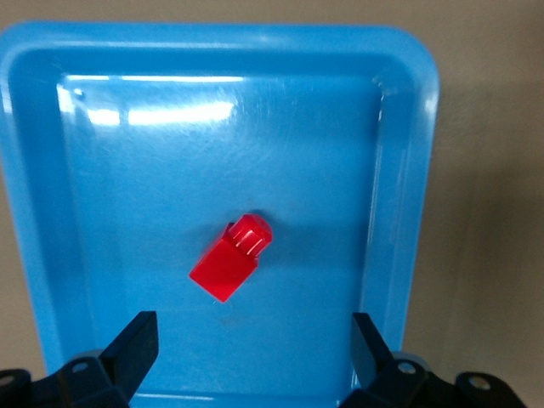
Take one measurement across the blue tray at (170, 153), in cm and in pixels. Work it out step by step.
Physical size ≈ 26.0 cm
Opposite edges: (13, 213), (420, 219)
Size in pixels = √((420 − 13)² + (219 − 213)²) = 407 px
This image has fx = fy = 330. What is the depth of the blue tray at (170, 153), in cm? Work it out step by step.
Depth = focal length × physical size / size in pixels = 330 × 26.0 / 407 = 21.1 cm
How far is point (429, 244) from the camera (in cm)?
23.7
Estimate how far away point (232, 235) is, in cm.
20.9
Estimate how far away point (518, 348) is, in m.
0.26
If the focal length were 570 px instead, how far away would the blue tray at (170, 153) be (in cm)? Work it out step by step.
Depth = focal length × physical size / size in pixels = 570 × 26.0 / 407 = 36.4 cm
